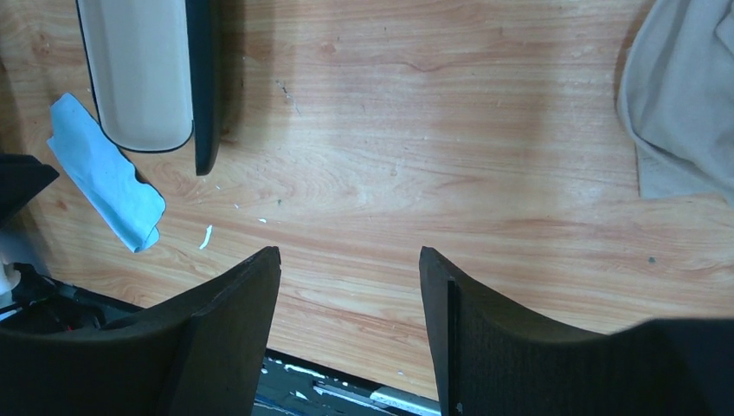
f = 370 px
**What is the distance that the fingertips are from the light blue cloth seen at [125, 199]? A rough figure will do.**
About 0.30 m.

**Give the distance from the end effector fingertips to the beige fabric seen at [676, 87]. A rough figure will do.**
About 0.15 m.

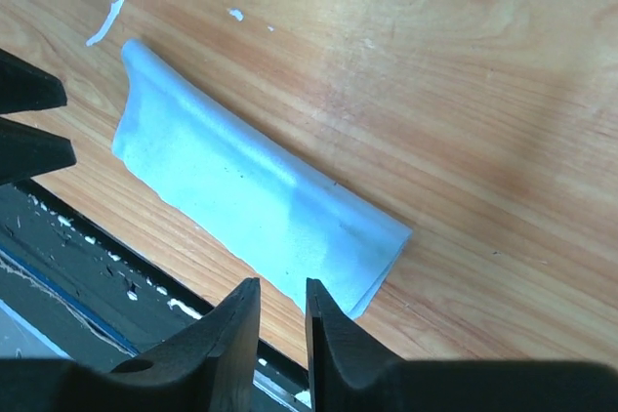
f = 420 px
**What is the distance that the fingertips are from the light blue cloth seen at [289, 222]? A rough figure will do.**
About 0.04 m.

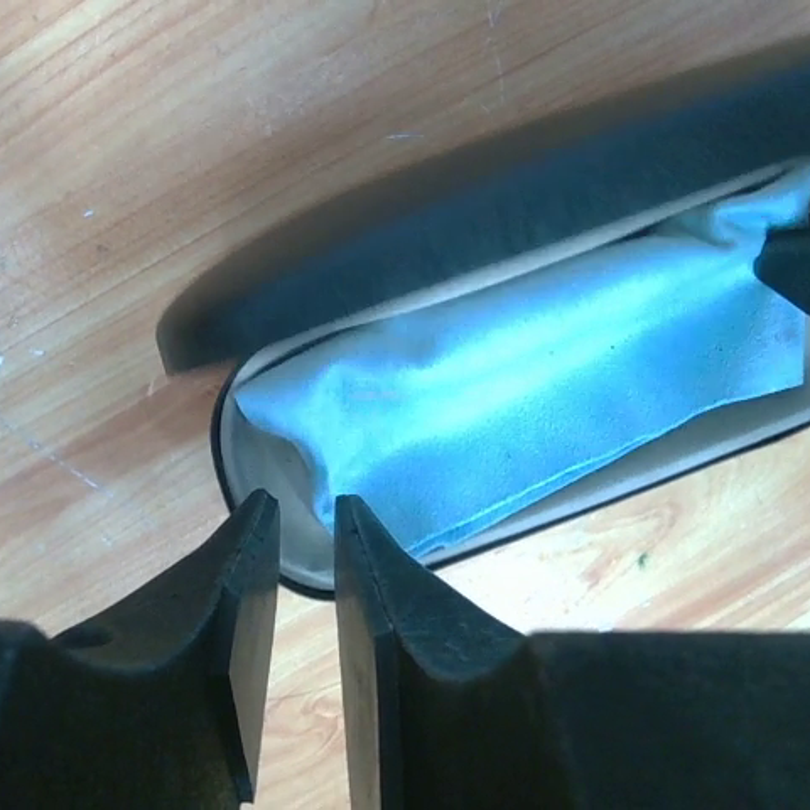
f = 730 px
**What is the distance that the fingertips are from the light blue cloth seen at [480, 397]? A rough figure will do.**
About 0.05 m.

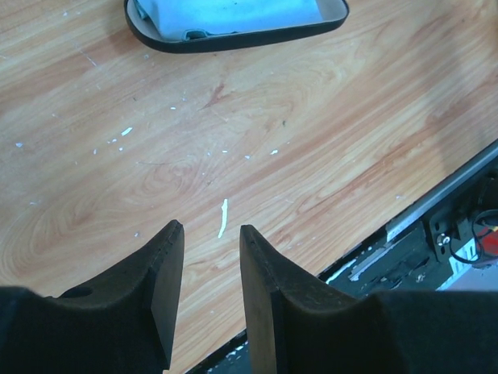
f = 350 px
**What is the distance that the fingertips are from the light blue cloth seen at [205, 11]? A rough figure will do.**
About 0.16 m.

